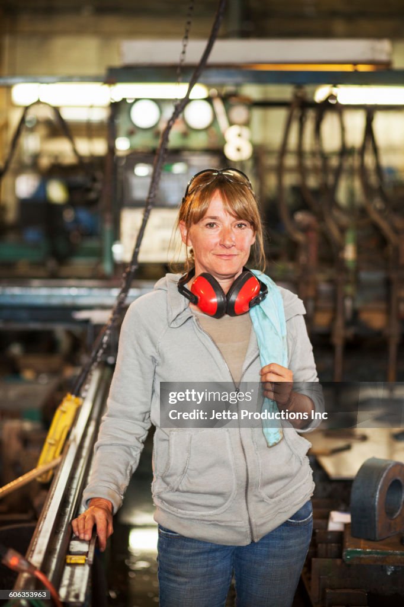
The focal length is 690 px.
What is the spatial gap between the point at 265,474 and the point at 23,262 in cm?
1044

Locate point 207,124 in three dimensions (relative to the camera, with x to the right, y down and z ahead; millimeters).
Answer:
(49, -1568, 6043)

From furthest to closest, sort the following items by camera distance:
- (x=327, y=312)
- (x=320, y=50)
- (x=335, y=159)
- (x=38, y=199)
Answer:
(x=335, y=159)
(x=38, y=199)
(x=327, y=312)
(x=320, y=50)

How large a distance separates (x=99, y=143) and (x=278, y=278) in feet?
34.8

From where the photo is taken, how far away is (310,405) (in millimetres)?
1666

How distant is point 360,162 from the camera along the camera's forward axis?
19.2ft

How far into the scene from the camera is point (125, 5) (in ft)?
48.0

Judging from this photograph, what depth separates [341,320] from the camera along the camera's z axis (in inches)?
215

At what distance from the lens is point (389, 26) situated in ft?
48.1

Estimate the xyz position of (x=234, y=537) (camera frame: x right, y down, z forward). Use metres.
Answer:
(0.08, 0.55, 1.62)

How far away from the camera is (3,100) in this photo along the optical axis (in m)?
15.0

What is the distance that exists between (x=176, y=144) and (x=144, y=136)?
0.37 m

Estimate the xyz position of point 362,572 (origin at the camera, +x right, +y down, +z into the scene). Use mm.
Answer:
(573, 959, 2453)

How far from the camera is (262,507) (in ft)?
5.34

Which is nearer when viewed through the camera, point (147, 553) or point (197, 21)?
point (147, 553)

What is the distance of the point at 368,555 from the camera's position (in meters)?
2.42

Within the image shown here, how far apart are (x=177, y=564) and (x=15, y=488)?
3.65 feet

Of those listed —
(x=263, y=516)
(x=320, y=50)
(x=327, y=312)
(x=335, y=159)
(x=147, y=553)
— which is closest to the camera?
(x=263, y=516)

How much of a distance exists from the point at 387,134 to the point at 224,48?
1181 centimetres

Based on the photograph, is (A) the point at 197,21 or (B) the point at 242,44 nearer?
(B) the point at 242,44

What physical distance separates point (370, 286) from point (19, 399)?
3.09m

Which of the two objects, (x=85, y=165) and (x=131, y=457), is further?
(x=85, y=165)

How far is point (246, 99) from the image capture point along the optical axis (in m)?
6.02
